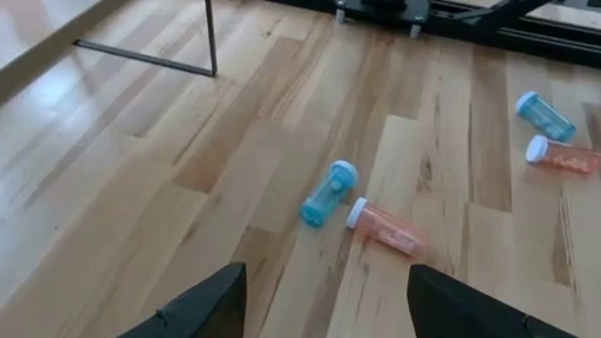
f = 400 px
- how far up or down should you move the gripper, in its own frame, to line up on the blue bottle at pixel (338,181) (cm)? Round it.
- 4 cm down
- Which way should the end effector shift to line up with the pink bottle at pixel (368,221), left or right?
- Right
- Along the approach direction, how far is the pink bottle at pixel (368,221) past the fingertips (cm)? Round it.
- 21 cm
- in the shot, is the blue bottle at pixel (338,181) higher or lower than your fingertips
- Higher
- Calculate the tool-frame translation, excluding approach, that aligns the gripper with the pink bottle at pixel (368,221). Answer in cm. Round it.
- 5 cm to the right; 6 cm down
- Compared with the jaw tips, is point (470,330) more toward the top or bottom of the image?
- Bottom
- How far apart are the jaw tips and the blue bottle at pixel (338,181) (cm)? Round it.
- 25 cm
